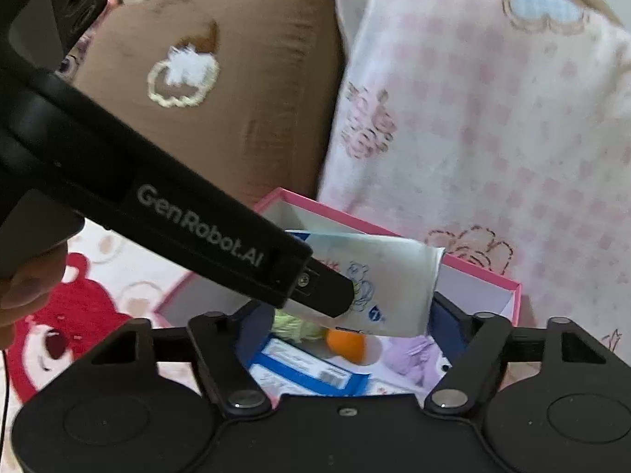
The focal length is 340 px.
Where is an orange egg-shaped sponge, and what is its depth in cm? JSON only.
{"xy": [345, 344], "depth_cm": 33.7}
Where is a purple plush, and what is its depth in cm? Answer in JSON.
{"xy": [414, 358], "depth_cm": 33.0}
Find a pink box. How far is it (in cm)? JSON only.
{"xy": [473, 288], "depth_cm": 33.9}
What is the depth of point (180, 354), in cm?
8.5
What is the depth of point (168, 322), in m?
0.250
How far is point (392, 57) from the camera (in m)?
0.291
